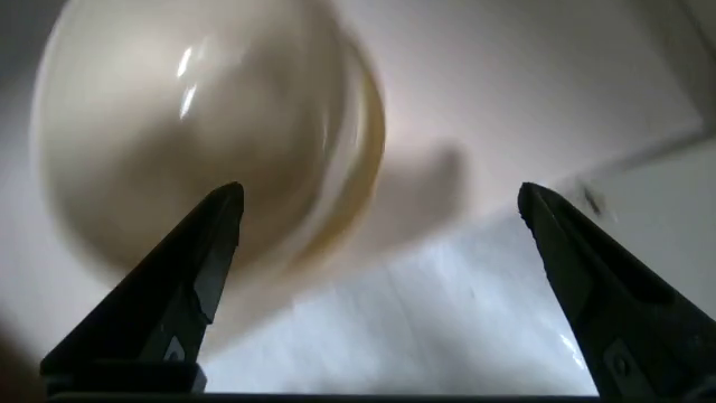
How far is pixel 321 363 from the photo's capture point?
62.2 centimetres

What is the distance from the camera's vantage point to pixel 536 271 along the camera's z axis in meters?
0.53

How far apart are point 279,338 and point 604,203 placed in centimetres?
55.2

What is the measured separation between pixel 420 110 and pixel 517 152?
132 mm

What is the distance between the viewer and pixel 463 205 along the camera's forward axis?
0.46 meters

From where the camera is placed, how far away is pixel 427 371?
57.0 centimetres

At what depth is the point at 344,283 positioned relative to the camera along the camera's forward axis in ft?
2.02

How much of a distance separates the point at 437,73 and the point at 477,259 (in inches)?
10.91

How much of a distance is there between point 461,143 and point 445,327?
0.29 meters

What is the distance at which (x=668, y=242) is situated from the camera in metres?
0.48

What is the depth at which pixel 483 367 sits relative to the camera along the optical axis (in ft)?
1.79

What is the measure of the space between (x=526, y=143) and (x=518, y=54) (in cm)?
10.9

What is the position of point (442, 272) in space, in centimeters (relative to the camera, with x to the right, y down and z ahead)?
(13.3, 11.2, 57.0)

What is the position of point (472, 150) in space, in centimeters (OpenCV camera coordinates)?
(14.5, -6.2, 46.1)

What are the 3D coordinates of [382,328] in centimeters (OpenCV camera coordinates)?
(4.1, 20.7, 59.3)

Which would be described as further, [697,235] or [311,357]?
[311,357]

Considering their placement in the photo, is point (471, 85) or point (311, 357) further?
point (311, 357)

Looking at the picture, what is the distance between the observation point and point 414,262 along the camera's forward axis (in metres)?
0.58

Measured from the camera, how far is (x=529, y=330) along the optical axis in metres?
0.53

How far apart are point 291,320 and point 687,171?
0.62 meters
